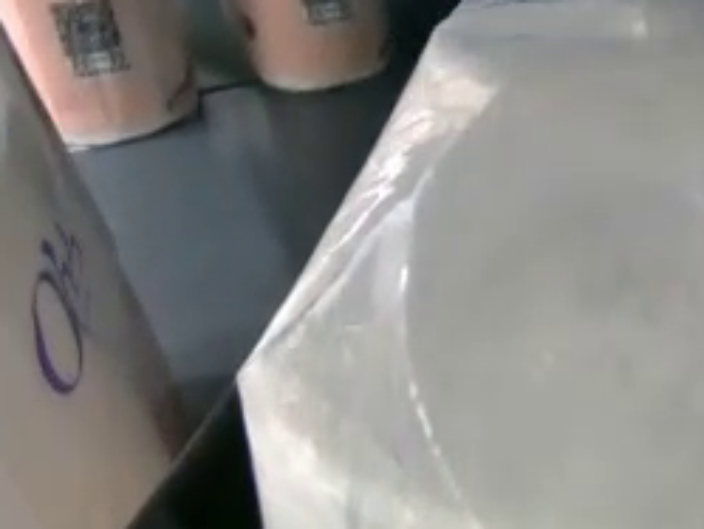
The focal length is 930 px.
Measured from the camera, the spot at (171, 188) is 45 centimetres away.
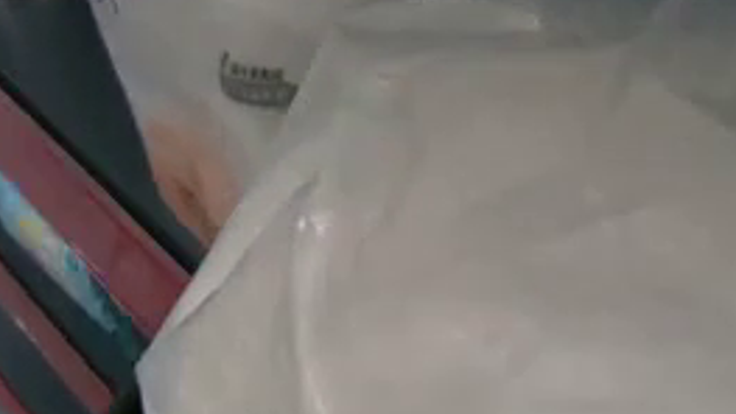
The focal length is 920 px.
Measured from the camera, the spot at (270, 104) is 30 centimetres away.
